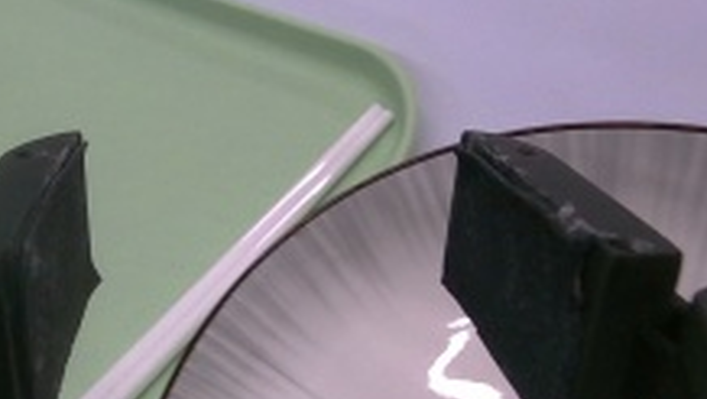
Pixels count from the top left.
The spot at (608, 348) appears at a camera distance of 82 mm.
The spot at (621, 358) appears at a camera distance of 83 mm.
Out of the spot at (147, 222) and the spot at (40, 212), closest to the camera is the spot at (40, 212).
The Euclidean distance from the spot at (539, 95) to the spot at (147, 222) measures 120 mm.
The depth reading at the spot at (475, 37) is 223 mm.
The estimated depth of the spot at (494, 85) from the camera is 213 mm.
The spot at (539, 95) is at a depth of 208 mm.
